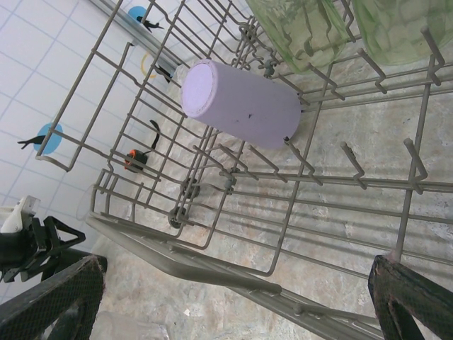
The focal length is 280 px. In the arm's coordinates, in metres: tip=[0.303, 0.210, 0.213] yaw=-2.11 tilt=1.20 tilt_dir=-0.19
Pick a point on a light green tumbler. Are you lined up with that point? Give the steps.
Light green tumbler: pixel (306, 30)
Going straight down, the gripper lands at: (334, 302)
Gap right in the picture ≈ 0.019 m (measured parallel to the ground, though from here the point appears left of the landing spot)
Gap up in the picture ≈ 0.271 m
Picture right, in the arm's axes = (cos(yaw), sin(yaw)) = (cos(-2.11), sin(-2.11)) = (-0.513, -0.858)
Picture up, in the arm's axes = (-sin(yaw), cos(yaw)) = (0.858, -0.513)
Move = gap right · picture right + gap up · picture up = 0.019 · (-0.513, -0.858) + 0.271 · (0.858, -0.513) = (0.223, -0.155) m
Target = tip + move = (0.303, 0.210) + (0.223, -0.155) = (0.526, 0.055) m
Distance to move = √(0.223² + (-0.155)²) = 0.272 m
Lined up (within 0.02 m)? 0.272 ≥ 0.02, so no
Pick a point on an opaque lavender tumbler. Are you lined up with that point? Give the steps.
Opaque lavender tumbler: pixel (255, 109)
Going straight down, the gripper lands at: (334, 302)
Gap right in the picture ≈ -0.052 m
Gap up in the picture ≈ 0.196 m
Picture right, in the arm's axes = (cos(yaw), sin(yaw)) = (cos(-2.11), sin(-2.11)) = (-0.513, -0.858)
Picture up, in the arm's axes = (-sin(yaw), cos(yaw)) = (0.858, -0.513)
Move = gap right · picture right + gap up · picture up = -0.052 · (-0.513, -0.858) + 0.196 · (0.858, -0.513) = (0.195, -0.056) m
Target = tip + move = (0.303, 0.210) + (0.195, -0.056) = (0.498, 0.154) m
Distance to move = √(0.195² + (-0.056)²) = 0.203 m
Lined up (within 0.02 m)? 0.203 ≥ 0.02, so no
